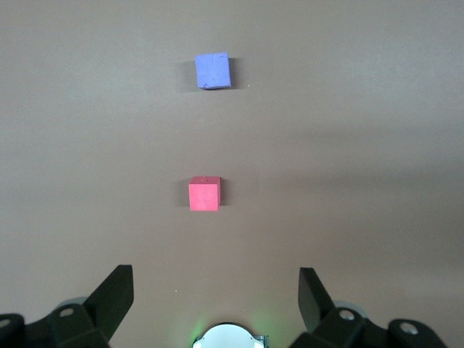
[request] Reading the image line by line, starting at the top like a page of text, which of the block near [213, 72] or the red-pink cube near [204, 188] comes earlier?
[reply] The block
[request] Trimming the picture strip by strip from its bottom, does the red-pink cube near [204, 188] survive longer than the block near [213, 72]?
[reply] No
